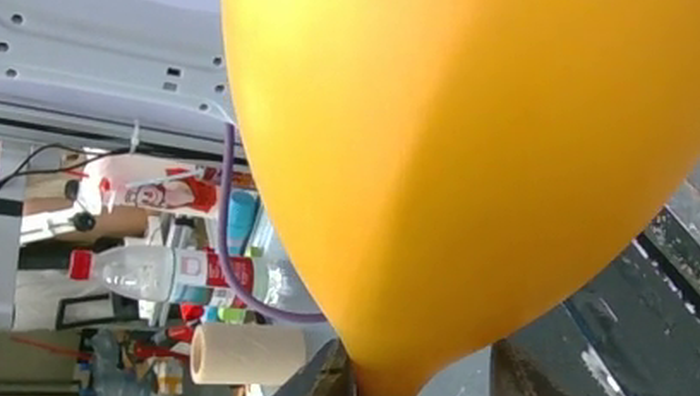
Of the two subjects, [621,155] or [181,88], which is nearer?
[621,155]

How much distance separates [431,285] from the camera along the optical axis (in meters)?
0.100

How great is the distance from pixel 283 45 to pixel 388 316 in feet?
0.133

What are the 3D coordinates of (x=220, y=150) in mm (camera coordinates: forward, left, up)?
(902, 149, 55)

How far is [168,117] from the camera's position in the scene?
87.0cm

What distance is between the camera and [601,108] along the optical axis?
0.084 metres

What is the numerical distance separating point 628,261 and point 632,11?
330 mm

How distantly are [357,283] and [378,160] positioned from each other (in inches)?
0.85

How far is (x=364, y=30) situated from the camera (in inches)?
3.35

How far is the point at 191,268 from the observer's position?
0.843 m

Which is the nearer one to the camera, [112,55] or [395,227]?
[395,227]

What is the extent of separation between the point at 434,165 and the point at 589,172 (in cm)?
1.9

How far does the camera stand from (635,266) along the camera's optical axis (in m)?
0.377

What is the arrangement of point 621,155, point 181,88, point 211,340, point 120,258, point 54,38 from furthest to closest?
point 120,258 > point 211,340 > point 181,88 > point 54,38 > point 621,155

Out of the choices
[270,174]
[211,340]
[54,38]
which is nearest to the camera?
[270,174]

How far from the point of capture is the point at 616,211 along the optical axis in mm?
93

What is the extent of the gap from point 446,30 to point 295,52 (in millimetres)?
21

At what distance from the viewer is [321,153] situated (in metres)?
0.097

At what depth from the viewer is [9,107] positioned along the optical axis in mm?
810

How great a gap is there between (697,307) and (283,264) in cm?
60.2

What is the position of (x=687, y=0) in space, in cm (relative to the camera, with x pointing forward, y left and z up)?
(7.9, -3.7, 2.2)

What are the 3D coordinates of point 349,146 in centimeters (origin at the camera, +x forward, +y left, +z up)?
(9.3, 0.0, 0.6)

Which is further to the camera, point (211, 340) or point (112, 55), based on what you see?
point (211, 340)
